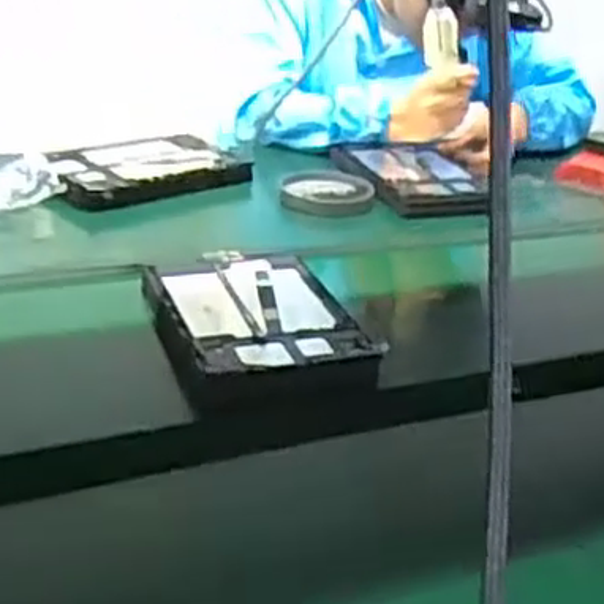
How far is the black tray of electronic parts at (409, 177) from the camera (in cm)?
131.3
